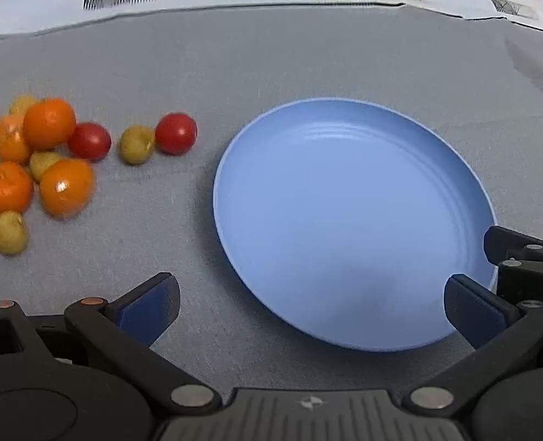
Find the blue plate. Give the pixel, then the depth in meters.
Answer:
(353, 224), 0.277 meters

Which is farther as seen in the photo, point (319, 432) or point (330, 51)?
point (330, 51)

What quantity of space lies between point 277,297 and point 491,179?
8.89 inches

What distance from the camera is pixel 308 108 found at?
0.304 meters

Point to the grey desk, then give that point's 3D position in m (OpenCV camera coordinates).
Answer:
(326, 59), at (0.052, -0.157, 0.377)

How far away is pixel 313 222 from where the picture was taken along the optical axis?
0.898 ft

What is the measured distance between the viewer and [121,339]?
0.082 metres

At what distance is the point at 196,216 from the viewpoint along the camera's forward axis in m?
0.270

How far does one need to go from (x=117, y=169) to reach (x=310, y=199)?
0.142 metres

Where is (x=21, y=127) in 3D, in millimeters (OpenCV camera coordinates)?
(-177, -59, 242)

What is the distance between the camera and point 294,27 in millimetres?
398

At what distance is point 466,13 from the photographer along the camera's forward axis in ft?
1.625

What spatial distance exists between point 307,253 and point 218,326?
7.4 cm

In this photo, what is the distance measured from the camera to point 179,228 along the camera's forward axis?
0.863 feet

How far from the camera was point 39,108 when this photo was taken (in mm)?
233

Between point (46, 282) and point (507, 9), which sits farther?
point (507, 9)

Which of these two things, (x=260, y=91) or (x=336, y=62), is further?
(x=336, y=62)

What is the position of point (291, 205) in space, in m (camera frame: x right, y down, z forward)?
(0.013, -0.010, 0.277)

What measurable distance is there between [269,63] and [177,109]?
4.09 inches
